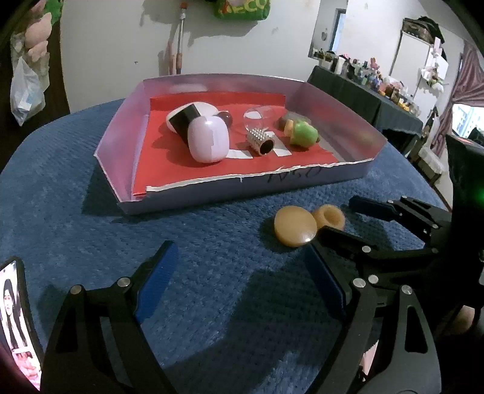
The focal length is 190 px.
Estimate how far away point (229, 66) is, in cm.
102.9
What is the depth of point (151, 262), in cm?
8.2
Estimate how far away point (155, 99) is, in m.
0.26
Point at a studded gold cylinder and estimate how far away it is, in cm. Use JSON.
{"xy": [259, 140], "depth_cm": 21.4}
